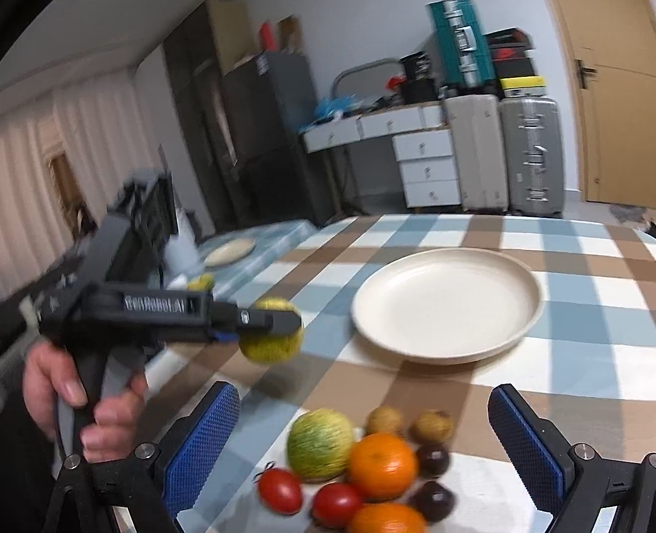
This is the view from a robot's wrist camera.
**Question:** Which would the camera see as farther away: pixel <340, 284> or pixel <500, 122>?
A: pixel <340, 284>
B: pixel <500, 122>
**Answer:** B

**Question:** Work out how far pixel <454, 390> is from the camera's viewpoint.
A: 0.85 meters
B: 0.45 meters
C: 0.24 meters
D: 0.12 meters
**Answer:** C

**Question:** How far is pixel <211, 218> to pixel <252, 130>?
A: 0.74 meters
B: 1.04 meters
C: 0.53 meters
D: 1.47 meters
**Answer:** D

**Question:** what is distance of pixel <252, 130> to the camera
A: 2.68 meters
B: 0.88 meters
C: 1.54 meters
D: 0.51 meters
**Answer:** A

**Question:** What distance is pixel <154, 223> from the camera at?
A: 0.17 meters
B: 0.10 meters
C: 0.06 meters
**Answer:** A

